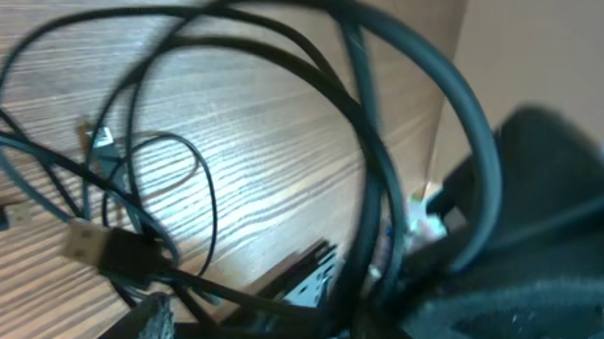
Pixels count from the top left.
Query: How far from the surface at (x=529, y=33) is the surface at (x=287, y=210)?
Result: 518 millimetres
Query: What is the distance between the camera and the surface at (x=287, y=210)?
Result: 474 millimetres
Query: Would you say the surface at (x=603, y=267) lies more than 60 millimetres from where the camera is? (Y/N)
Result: Y
